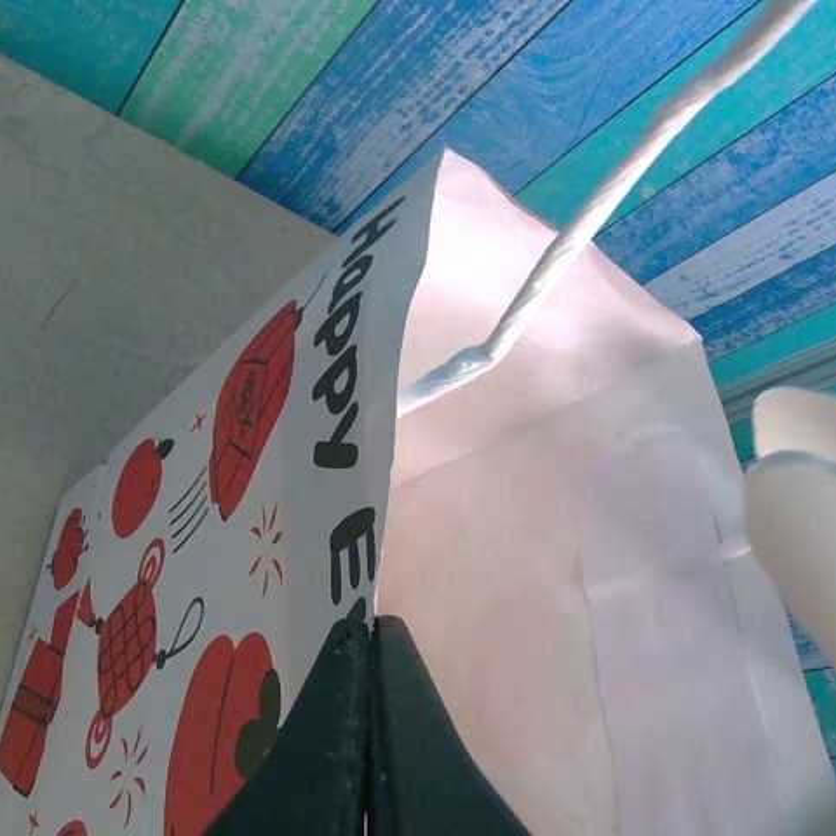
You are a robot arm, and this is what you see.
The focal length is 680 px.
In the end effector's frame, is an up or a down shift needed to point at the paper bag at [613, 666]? Move down.
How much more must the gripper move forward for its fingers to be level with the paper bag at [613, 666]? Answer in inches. That'd be 2.5 in.
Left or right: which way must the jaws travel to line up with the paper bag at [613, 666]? From what I can see, right.
